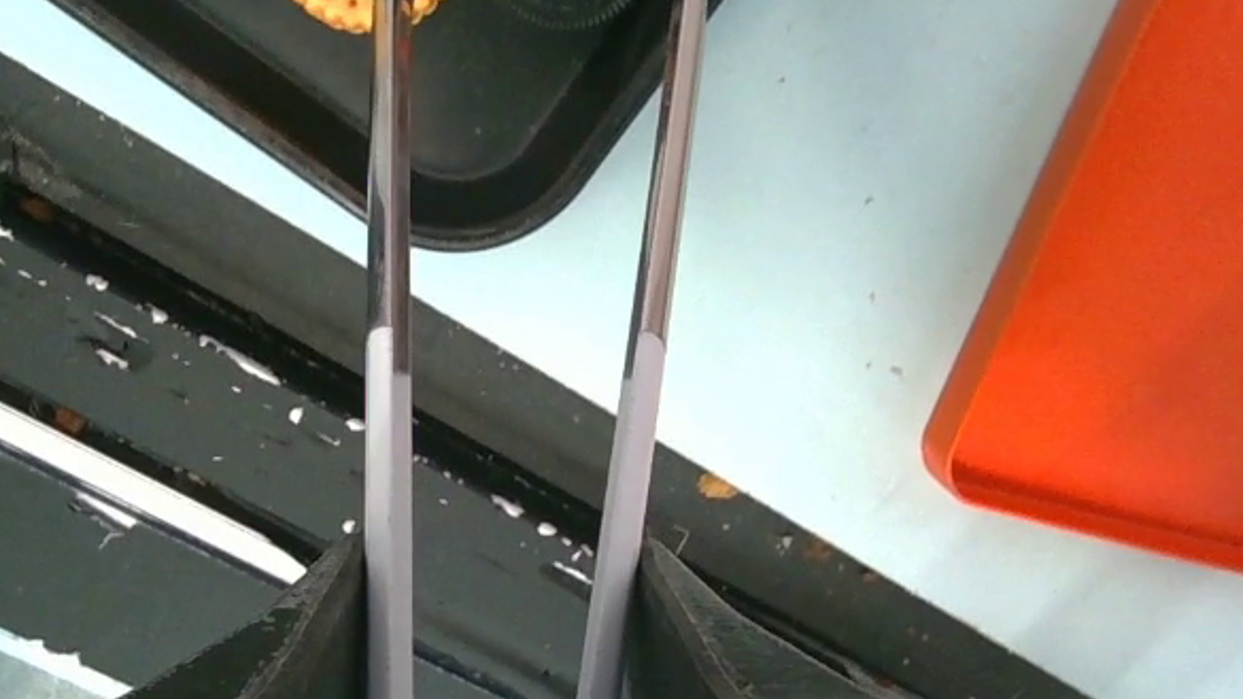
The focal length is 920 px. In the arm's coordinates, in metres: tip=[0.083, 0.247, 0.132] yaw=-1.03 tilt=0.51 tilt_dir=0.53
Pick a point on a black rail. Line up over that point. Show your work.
Black rail: at (134, 330)
Going straight down, the gripper lands at: (499, 354)
Gap right in the image ≈ -0.102 m
Gap up in the image ≈ 0.007 m
Image right, in the arm's axes = (cos(yaw), sin(yaw)) = (cos(-1.03), sin(-1.03)) = (0.515, -0.857)
Image up, in the arm's axes = (-sin(yaw), cos(yaw)) = (0.857, 0.515)
Move = gap right * image right + gap up * image up = -0.102 * (0.515, -0.857) + 0.007 * (0.857, 0.515) = (-0.047, 0.091) m
Goal = tip + move = (0.083, 0.247) + (-0.047, 0.091) = (0.036, 0.338) m
Length of the move = sqrt((-0.047)^2 + 0.091^2) = 0.102 m
Lined up before the move (within 0.02 m)? 0.102 >= 0.02, so no
